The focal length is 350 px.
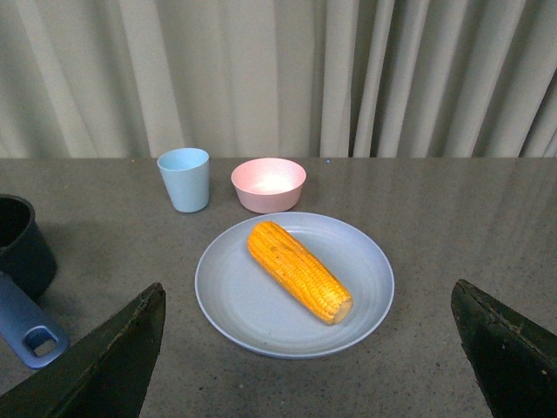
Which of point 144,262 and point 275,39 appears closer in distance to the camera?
point 144,262

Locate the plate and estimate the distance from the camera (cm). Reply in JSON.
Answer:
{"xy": [236, 300], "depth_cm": 38.8}

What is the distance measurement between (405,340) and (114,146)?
0.647m

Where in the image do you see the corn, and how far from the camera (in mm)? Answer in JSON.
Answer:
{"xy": [298, 271], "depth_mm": 369}

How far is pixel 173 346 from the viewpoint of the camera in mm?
347

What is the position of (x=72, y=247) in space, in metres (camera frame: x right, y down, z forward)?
(-0.287, 0.048, 0.479)

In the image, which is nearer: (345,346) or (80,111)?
(345,346)

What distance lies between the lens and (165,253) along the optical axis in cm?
46.6

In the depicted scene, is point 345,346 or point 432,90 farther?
point 432,90

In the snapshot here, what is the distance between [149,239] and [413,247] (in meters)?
0.369

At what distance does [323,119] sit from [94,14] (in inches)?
17.18

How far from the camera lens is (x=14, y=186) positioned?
622 millimetres

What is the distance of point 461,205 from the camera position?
1.845 ft

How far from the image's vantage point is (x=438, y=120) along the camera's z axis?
0.690 m

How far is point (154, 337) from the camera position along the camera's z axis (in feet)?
0.298

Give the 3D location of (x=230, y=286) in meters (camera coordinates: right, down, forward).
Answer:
(-0.057, 0.086, 0.404)

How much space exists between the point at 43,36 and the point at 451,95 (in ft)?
2.431

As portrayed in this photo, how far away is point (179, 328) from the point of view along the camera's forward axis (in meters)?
0.364

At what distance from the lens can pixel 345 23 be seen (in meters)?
0.556
